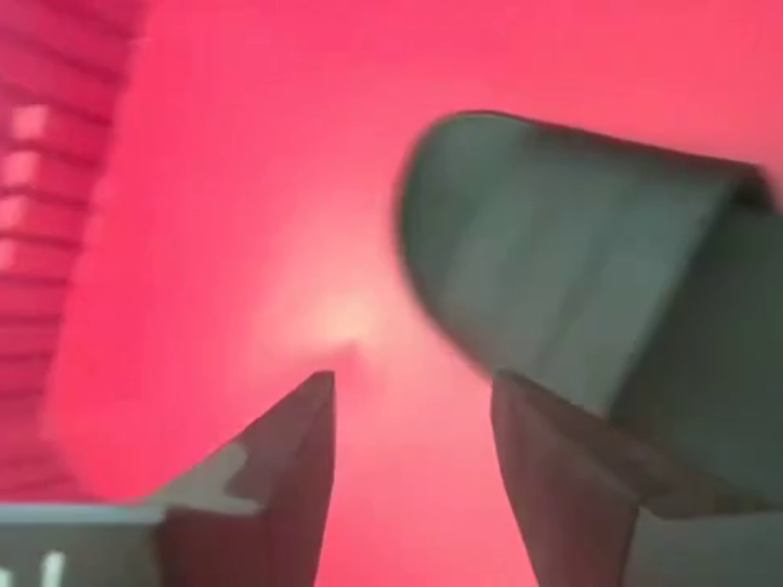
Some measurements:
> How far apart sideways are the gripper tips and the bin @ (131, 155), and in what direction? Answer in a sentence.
Lining my fingers up with the bin @ (131, 155) takes a sideways move of 18.8cm to the left.
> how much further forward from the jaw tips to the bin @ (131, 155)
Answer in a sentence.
Along the tool axis, the bin @ (131, 155) sits beyond the tool tip by 30.5cm.
